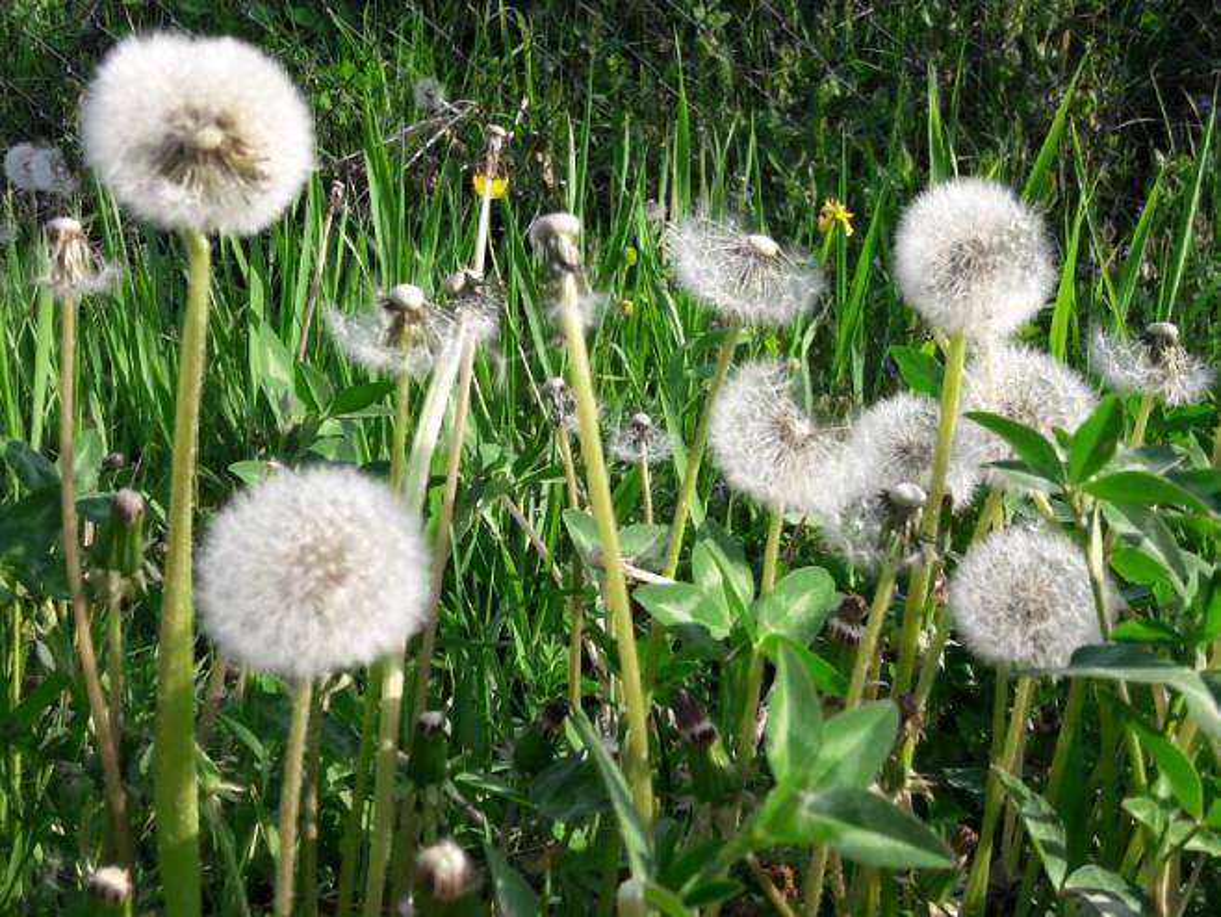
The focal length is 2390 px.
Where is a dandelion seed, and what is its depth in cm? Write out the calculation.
Position in the image: (197, 132)
Edges: (88, 91), (308, 173)
Apparent size = √((308 − 88)² + (173 − 91)²) = 235 px
Actual size ≈ 4.8 cm
Depth = focal length × actual size / apparent size = 2390 × 4.8 / 235 = 48.8 cm
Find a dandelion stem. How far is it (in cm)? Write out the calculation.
Position in the image: (180, 620)
Edges: (175, 916), (192, 231)
Apparent size = √((192 − 175)² + (916 − 231)²) = 685 px
Actual size ≈ 14.6 cm
Depth = focal length × actual size / apparent size = 2390 × 14.6 / 685 = 50.9 cm
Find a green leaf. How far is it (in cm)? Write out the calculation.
Position in the image: (858, 828)
Edges: (771, 812), (949, 851)
Apparent size = √((949 − 771)² + (851 − 812)²) = 182 px
Actual size ≈ 3.5 cm
Depth = focal length × actual size / apparent size = 2390 × 3.5 / 182 = 46.0 cm
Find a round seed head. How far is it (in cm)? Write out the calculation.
Position in the image: (312, 574)
Edges: (197, 596), (425, 552)
Apparent size = √((425 − 197)² + (596 − 552)²) = 232 px
Actual size ≈ 4.7 cm
Depth = focal length × actual size / apparent size = 2390 × 4.7 / 232 = 48.4 cm
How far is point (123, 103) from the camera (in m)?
0.49
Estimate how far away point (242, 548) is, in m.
0.49
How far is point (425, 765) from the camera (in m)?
0.55
